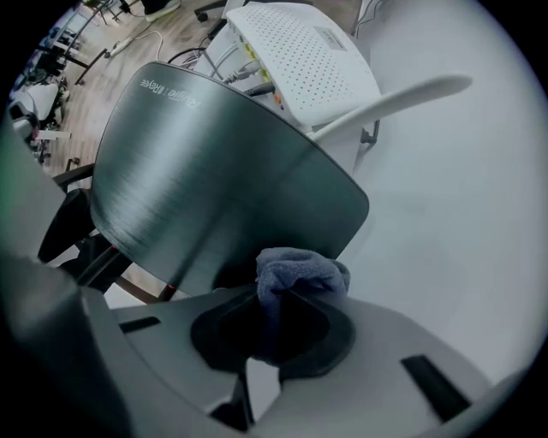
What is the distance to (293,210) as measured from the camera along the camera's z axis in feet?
0.29

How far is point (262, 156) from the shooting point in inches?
3.03

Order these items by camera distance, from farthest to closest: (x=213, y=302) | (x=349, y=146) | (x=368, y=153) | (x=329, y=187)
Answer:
(x=368, y=153) → (x=349, y=146) → (x=329, y=187) → (x=213, y=302)

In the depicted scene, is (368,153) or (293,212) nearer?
(293,212)

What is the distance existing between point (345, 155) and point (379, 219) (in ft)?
0.30

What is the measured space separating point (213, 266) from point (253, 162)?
0.08m

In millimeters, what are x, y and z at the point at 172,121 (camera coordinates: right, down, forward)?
(-71, -65, 60)

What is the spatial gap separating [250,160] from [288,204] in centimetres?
3.8

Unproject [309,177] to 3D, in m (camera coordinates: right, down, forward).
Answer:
(0.022, -0.028, 0.085)

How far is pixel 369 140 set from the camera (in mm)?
155

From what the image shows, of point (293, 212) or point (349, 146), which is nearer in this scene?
point (293, 212)

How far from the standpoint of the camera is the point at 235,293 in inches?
3.04

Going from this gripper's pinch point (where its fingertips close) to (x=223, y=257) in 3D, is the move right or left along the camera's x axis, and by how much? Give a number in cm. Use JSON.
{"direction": "left", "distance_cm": 3.3}

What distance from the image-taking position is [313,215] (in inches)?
3.67

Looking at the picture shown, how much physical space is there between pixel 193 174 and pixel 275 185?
5.4cm

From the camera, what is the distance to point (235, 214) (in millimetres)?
84

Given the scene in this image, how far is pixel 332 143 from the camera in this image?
12.7 centimetres

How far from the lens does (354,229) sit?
0.10 meters

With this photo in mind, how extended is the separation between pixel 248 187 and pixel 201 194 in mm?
32

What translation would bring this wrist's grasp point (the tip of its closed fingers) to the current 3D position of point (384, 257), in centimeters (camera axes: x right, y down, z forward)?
(13.3, -0.7, 1.7)

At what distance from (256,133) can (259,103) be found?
0.02 m

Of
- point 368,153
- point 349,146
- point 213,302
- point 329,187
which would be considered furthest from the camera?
point 368,153

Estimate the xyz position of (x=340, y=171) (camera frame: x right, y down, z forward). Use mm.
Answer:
(47, -34, 87)

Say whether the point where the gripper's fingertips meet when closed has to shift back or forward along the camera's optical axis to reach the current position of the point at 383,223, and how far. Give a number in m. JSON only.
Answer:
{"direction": "forward", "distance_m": 0.028}

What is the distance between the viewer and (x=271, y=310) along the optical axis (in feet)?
0.27

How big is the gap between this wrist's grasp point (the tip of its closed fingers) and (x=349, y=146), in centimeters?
17.0

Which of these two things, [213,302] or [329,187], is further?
[329,187]
